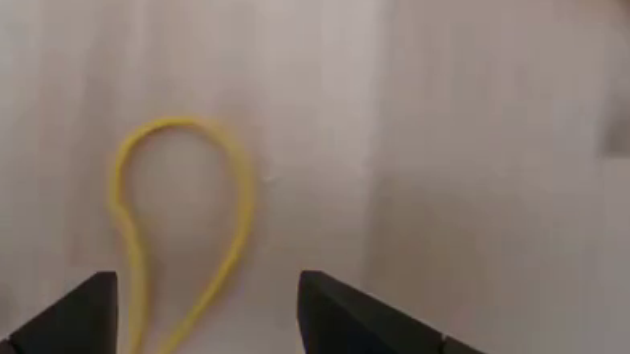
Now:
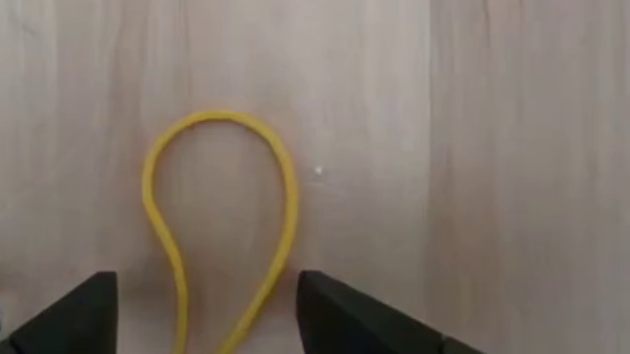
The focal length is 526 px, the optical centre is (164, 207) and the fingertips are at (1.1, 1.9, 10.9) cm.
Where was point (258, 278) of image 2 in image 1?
[213, 267]
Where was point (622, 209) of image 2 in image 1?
[539, 219]
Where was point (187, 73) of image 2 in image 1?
[155, 81]
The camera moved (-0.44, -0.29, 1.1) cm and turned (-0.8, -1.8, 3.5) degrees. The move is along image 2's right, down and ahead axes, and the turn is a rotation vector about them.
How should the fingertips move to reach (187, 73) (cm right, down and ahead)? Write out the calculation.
Match in image 1: (155, 81)
Lens distortion: small
Without the rotation = (155, 81) rotated by (0.8, 1.8, -3.5) degrees = (164, 74)
Disparity in x = 164 - 187 = -23 px
Pixels from centre = 164 - 164 = 0 px
Depth = (focal length · move right - pixels from centre · move ahead) / disparity = (526 · (-0.44) - 0 · 1.1) / (-23) = (-231.44 - 0) / (-23) = -231.44 / (-23) = 10.1 cm
Right of the camera = (x - centre x) · depth / focal length = (187 - 164) · 10.1 / 526 = 0.4 cm
Down from the camera = (y - centre y) · depth / focal length = (73 - 207) · 10.1 / 526 = -2.6 cm
Offset = (right, down, depth) - fingertips = (0.4, -2.6, 10.1) - (1.1, 1.9, 10.9) = (-0.7, -4.5, -0.8) cm
Is that point where the fingertips would close? no
